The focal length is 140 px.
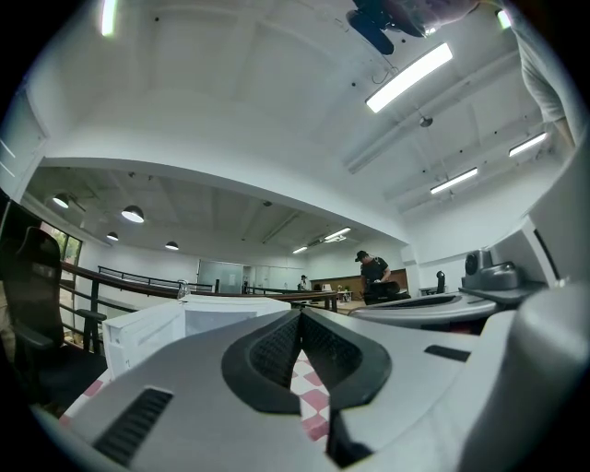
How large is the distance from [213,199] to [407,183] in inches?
200.71

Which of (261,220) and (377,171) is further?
(261,220)

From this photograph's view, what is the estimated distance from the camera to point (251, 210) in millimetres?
3718

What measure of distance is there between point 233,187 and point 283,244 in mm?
4460

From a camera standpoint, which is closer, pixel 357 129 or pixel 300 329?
pixel 300 329

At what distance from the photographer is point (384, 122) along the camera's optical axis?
179.8cm

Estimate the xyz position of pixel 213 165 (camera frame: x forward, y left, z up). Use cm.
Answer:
(131.6, 92.7, 80.2)

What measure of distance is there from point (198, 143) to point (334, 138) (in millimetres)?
2268

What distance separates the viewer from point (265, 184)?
5.227 ft

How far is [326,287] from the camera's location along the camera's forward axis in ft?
8.768

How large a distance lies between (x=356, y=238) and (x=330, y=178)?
10.765 feet

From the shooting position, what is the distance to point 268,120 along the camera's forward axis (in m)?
1.964

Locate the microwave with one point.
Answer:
(176,327)

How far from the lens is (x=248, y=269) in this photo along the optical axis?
17.753 feet

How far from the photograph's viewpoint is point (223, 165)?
138.1 cm

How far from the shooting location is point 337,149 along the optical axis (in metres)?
2.492

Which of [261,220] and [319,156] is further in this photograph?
[261,220]

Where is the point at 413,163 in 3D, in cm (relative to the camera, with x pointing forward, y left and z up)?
(242.0, -269.0, 169.9)
